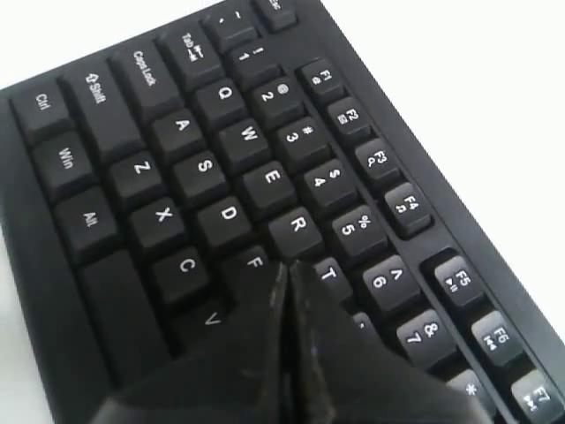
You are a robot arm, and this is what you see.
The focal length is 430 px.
What distance is the point at (539,114) from the camera at? No need to be exact. Answer: About 18 cm.
What's the camera depth reading for the point at (241,288)? No need to be exact. Answer: The depth is 13 cm.
Let me know the depth of the point at (498,161). No need to be exact. Answer: 17 cm, roughly.
what depth is the point at (277,237) at
No need to be exact. Answer: I'd say 14 cm.
